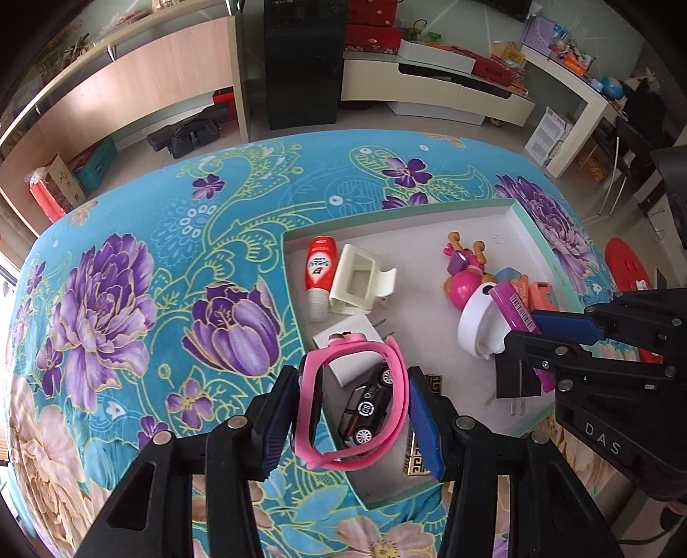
Tell me how far into the scene the shallow white tray @ (506,214) sits, measured from the camera.
approximately 0.292 metres
Tell me how far into the scene the point at (535,298) sits, measured from the camera.
approximately 0.224 metres
Tell me how far into the scene the point at (232,449) sits, measured from the camera.
approximately 0.061 metres
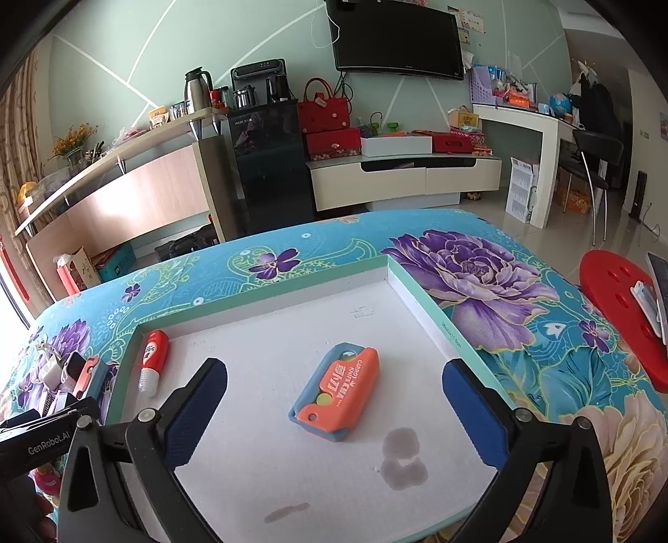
Tell me how far into the scene the black cabinet @ (267,167) sits, measured from the camera.
approximately 1.074 metres
Tell me how far into the scene the orange-and-blue carrot knife @ (338,390) sits, measured from the camera.
approximately 0.154 metres
Tell me how far into the scene the point at (464,456) sits, measured from the camera.
approximately 0.121 metres
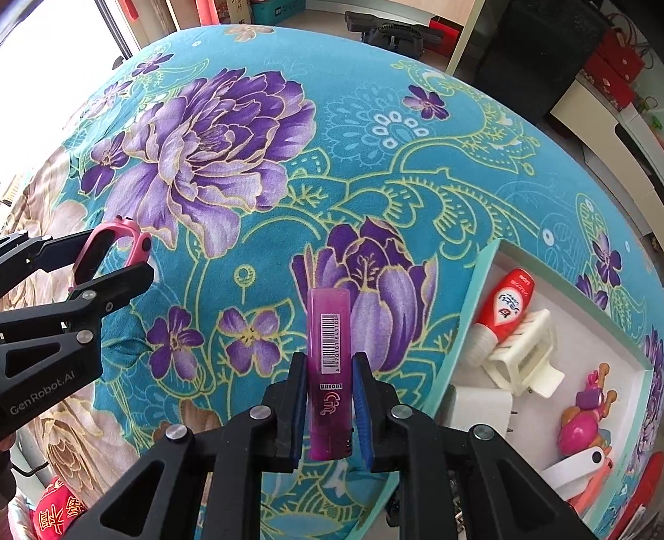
Tell me how far into the scene the point at (173,301) sits, measured from the camera.
approximately 0.154 metres
Tell me how far into the scene the teal-rimmed box @ (469,306) sits, measured from the camera.
approximately 0.143 metres
Tell me how far into the scene the white charger @ (483,408) sits, measured from the camera.
approximately 0.118 metres
